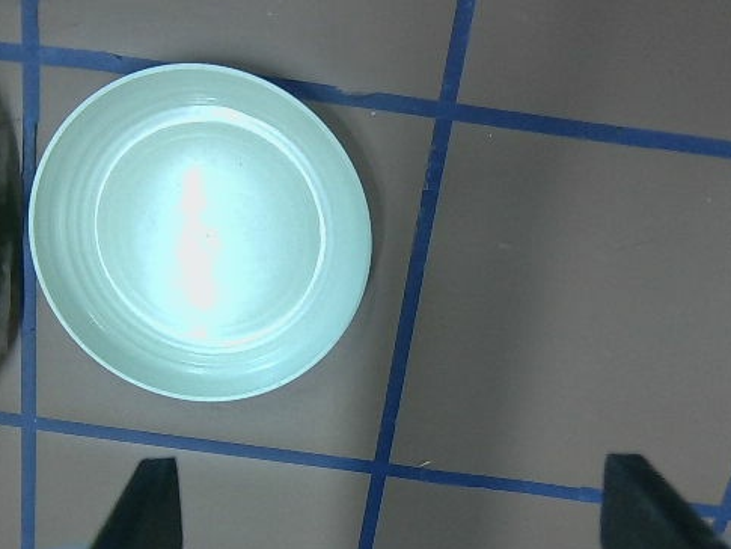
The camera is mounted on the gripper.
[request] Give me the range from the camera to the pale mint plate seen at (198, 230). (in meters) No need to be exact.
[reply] Somewhere near 0.42 meters.
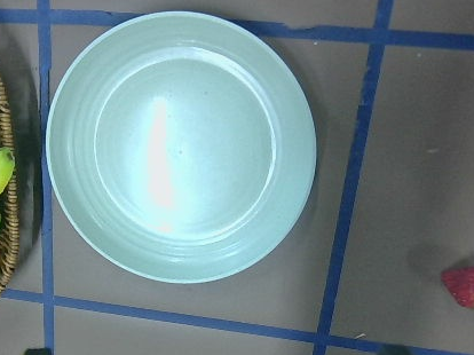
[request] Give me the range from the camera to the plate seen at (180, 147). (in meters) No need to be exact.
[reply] Somewhere near 0.40 meters.
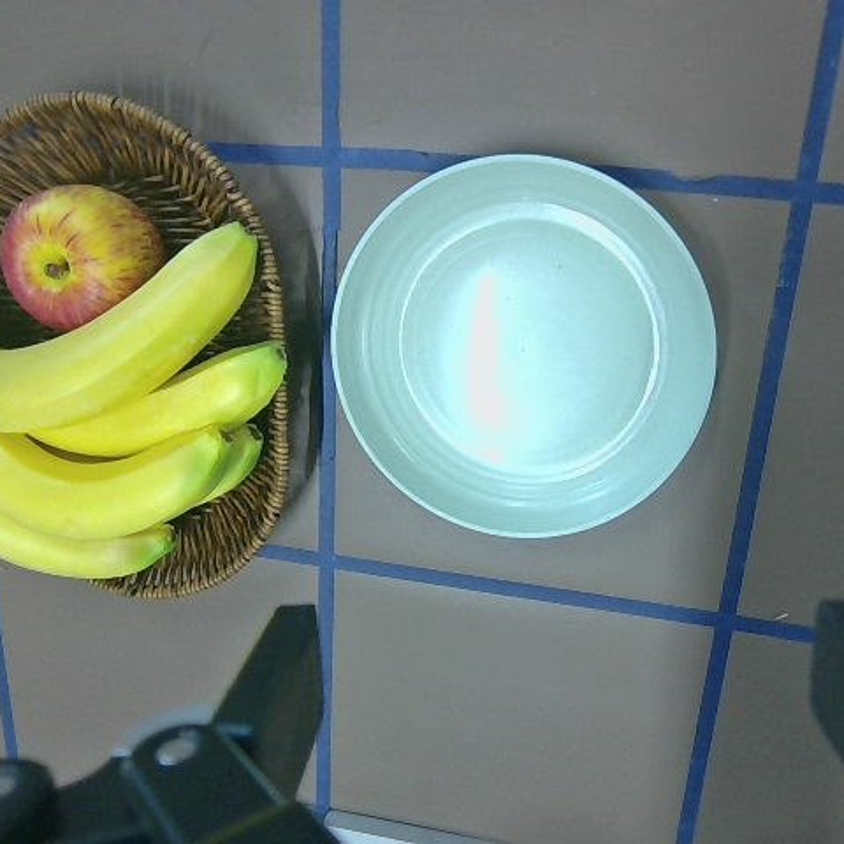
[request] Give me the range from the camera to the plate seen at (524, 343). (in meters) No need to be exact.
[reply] Somewhere near 0.43 meters.
